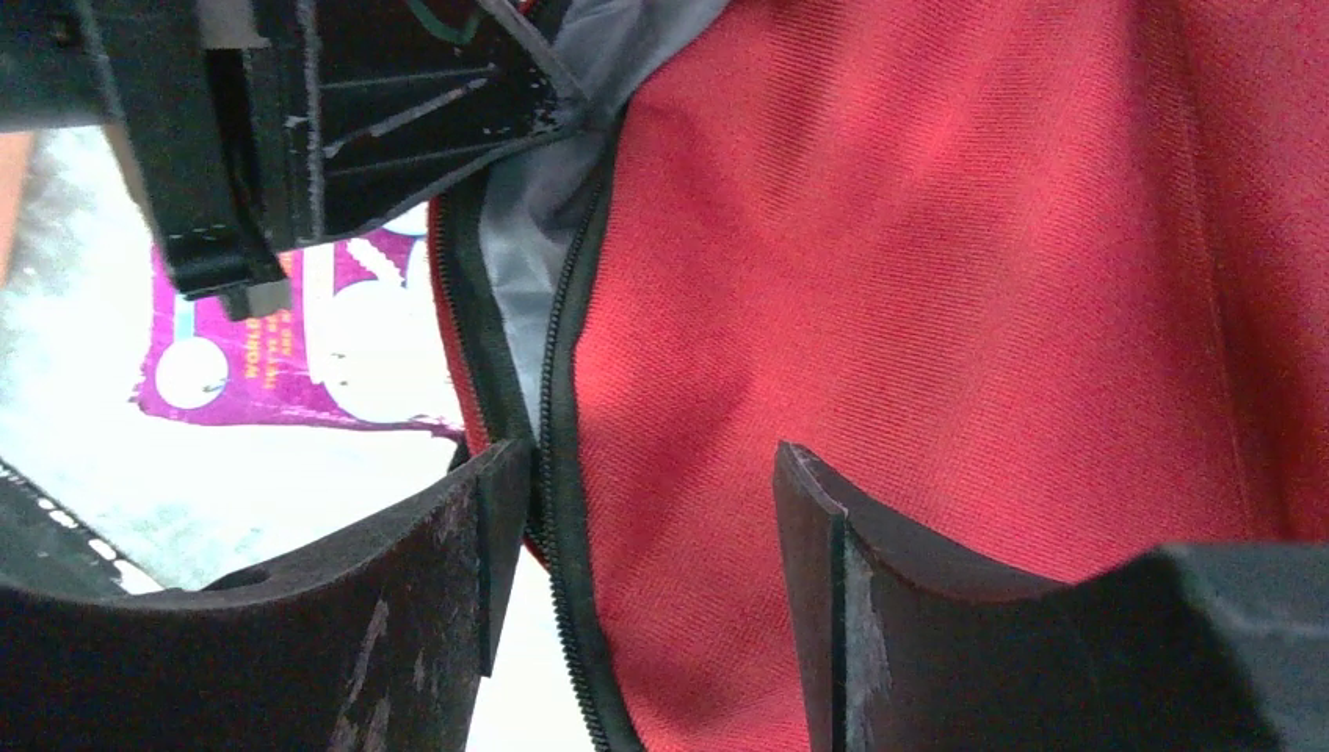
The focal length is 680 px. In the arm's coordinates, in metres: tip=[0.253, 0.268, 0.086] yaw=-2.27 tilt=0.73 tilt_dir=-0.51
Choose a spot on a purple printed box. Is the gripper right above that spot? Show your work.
Purple printed box: at (334, 364)
Where the gripper would land: (658, 448)
Offset right in the picture ≈ -0.112 m
Offset up in the picture ≈ 0.010 m
Picture right, in the arm's axes = (cos(yaw), sin(yaw)) = (cos(-2.27), sin(-2.27)) = (-0.644, -0.765)
Picture up, in the arm's axes = (-sin(yaw), cos(yaw)) = (0.765, -0.644)
Move = offset right * picture right + offset up * picture up = -0.112 * (-0.644, -0.765) + 0.010 * (0.765, -0.644) = (0.080, 0.079) m
Target = tip + move = (0.253, 0.268) + (0.080, 0.079) = (0.333, 0.347) m
Distance to move = sqrt(0.080^2 + 0.079^2) = 0.112 m
Lined up (within 0.02 m)? 0.112 >= 0.02, so no
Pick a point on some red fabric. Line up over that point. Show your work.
Red fabric: at (966, 259)
Where the gripper would land: (658, 448)
Offset right in the picture ≈ 0.072 m
Offset up in the picture ≈ 0.043 m
Picture right, in the arm's axes = (cos(yaw), sin(yaw)) = (cos(-2.27), sin(-2.27)) = (-0.644, -0.765)
Picture up, in the arm's axes = (-sin(yaw), cos(yaw)) = (0.765, -0.644)
Move = offset right * picture right + offset up * picture up = 0.072 * (-0.644, -0.765) + 0.043 * (0.765, -0.644) = (-0.013, -0.083) m
Target = tip + move = (0.253, 0.268) + (-0.013, -0.083) = (0.240, 0.185) m
Distance to move = sqrt((-0.013)^2 + (-0.083)^2) = 0.084 m
Lined up to begin with (within 0.02 m)? 0.084 >= 0.02, so no
